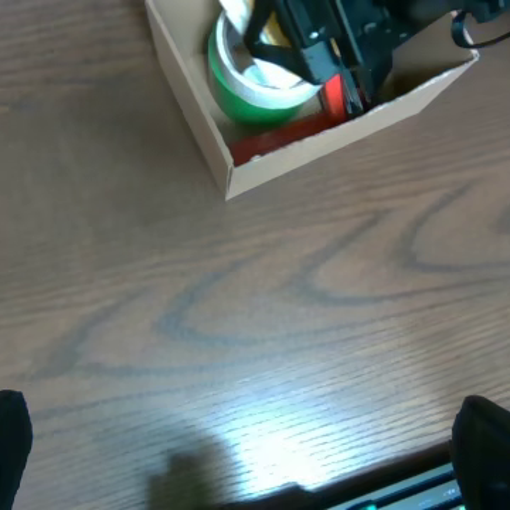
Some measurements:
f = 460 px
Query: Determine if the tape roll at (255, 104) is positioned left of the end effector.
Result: No.
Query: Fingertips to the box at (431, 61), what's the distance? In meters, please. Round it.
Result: 0.35
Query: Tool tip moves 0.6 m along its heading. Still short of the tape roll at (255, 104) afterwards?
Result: No.
